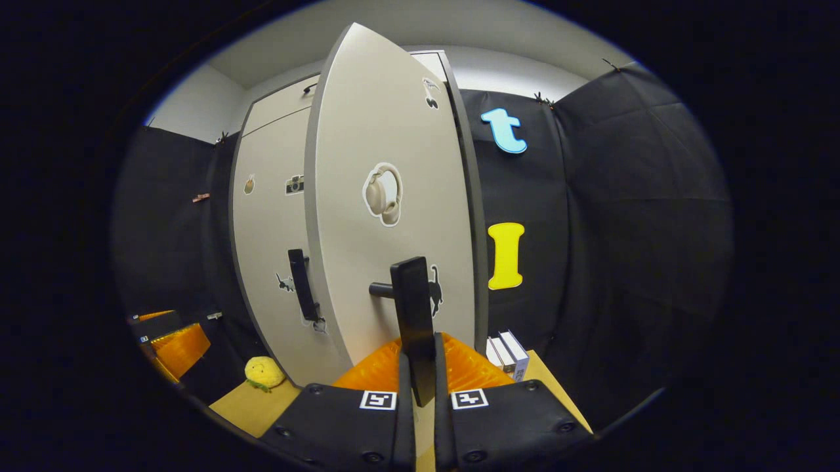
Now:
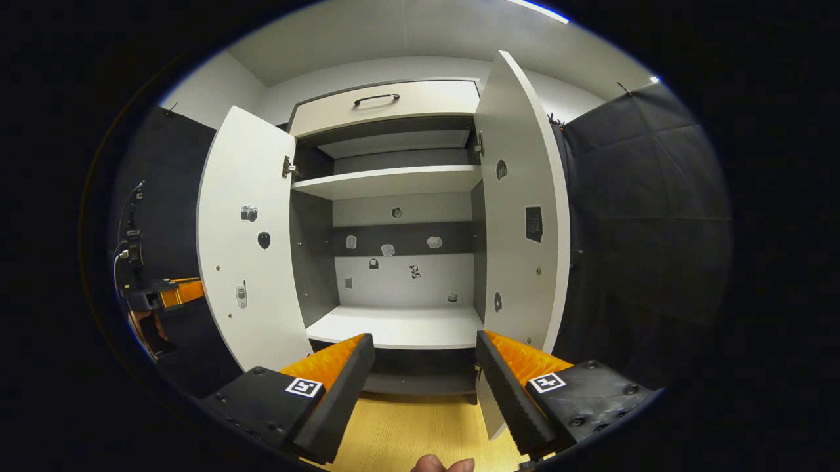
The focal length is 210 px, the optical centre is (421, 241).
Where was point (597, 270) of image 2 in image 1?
[599, 261]
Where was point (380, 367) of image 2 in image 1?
hidden
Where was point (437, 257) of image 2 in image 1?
hidden
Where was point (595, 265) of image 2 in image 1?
[597, 255]
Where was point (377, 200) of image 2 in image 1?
hidden
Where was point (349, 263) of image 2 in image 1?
hidden
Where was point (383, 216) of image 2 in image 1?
hidden
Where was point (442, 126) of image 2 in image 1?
hidden
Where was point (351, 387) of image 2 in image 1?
on the gripper
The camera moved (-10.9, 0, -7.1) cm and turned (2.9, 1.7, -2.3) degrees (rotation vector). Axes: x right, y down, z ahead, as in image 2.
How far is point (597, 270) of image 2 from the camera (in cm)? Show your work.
Same point in image 1: (599, 261)
Lens distortion: too large to triangulate
Depth by eye: about 65.7 cm
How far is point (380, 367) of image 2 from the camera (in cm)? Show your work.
Same point in image 1: hidden, so can't triangulate
Depth by eye: about 56.6 cm
